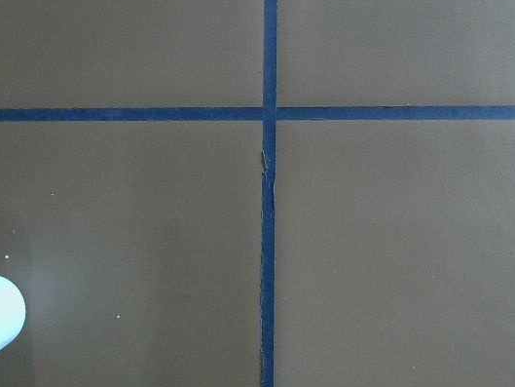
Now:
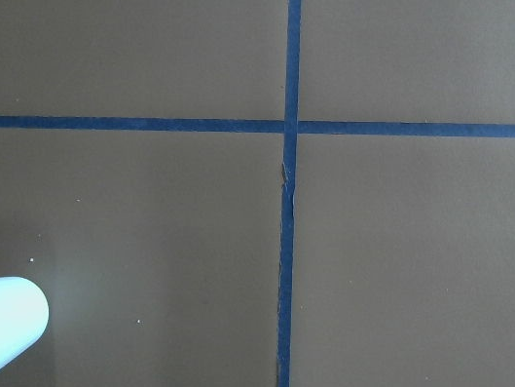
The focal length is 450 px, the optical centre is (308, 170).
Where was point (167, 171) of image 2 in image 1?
[143, 162]
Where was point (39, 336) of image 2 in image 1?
[16, 335]
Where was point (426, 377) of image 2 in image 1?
[414, 367]
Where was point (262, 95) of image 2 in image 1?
[239, 81]
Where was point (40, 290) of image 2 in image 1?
[16, 287]
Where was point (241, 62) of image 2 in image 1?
[217, 48]
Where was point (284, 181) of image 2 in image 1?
[264, 170]
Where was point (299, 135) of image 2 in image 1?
[278, 121]
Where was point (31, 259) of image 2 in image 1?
[6, 256]
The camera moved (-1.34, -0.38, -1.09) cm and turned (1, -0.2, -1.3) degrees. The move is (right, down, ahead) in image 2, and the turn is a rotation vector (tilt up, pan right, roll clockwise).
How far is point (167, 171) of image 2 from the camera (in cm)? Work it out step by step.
In image 1: (143, 162)
Lens distortion: small
Corrected for the turn = (143, 162) rotated by (-1, 0.2, 1.3) degrees = (145, 166)
Parallax in x = 145 − 167 = -22 px
Pixels from centre = 145 − 308 = -163 px
Depth = (focal length × move right − pixels from centre × move ahead) / parallax = (450 × (-1.34) − (-163) × (-1.09)) / (-22) = (-603 − 177.67) / (-22) = -780.67 / (-22) = 35.5 cm
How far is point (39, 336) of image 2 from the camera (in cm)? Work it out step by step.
In image 1: (16, 335)
Lens distortion: small
Corrected for the turn = (16, 335) rotated by (-1, 0.2, 1.3) degrees = (13, 337)
Parallax in x = 13 − 39 = -26 px
Pixels from centre = 13 − 308 = -295 px
Depth = (focal length × move right − pixels from centre × move ahead) / parallax = (450 × (-1.34) − (-295) × (-1.09)) / (-26) = (-603 − 321.55) / (-26) = -924.55 / (-26) = 35.6 cm
